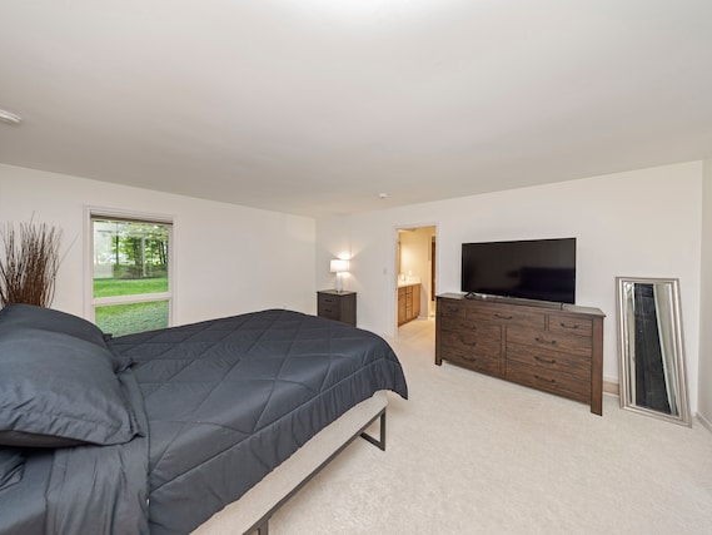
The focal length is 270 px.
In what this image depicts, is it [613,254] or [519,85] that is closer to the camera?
[519,85]

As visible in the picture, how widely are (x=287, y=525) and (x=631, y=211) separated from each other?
12.2 ft

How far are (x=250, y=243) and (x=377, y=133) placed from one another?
331cm

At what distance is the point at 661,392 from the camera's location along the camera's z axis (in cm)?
240

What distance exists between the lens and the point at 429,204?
404cm

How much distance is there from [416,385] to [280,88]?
282 centimetres

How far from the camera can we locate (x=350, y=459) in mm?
1842

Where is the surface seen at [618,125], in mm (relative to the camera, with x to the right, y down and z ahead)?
(1673, -904, 1776)

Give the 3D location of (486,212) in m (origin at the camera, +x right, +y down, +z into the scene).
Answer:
(1.66, -0.71, 3.53)

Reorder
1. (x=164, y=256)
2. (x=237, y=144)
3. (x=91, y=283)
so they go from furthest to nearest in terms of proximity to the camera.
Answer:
1. (x=164, y=256)
2. (x=91, y=283)
3. (x=237, y=144)

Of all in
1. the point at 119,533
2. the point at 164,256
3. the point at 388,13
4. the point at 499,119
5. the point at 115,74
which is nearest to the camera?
the point at 119,533

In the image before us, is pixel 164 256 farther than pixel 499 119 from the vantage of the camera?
Yes

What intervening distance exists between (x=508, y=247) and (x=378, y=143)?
2.02m

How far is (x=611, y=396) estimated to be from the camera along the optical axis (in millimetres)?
2715

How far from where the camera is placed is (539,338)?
2.70m

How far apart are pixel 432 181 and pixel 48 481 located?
10.4 feet

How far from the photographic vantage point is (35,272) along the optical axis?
251 centimetres

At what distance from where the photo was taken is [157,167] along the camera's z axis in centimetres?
255

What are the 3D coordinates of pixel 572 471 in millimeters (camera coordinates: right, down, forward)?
(1363, 1288, 1753)

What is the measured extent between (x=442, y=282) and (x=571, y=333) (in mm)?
1636

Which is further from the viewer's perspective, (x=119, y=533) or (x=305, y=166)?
(x=305, y=166)

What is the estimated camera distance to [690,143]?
80.6 inches

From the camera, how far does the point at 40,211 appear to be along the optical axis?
107 inches
